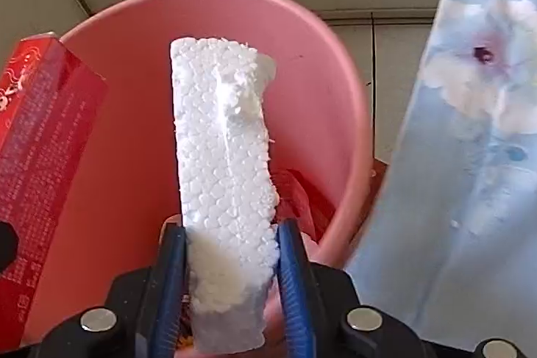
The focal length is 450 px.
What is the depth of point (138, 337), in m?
0.08
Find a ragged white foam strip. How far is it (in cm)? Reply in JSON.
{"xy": [218, 79], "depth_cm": 14.4}
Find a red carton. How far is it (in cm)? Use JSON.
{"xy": [17, 172], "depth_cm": 16.3}
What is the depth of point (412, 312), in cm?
14.6
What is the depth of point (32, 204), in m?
0.17
